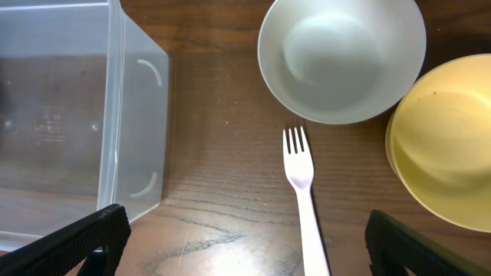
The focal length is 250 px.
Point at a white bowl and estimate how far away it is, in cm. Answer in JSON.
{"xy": [341, 48], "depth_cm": 22.7}
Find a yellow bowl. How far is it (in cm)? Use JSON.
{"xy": [439, 129], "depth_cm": 21.0}
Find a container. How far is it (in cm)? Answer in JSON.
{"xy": [84, 65], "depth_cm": 27.5}
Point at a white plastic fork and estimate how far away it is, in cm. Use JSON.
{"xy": [299, 164], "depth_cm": 22.9}
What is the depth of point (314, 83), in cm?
23.1
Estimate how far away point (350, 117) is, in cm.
19.0
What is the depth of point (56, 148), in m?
0.278
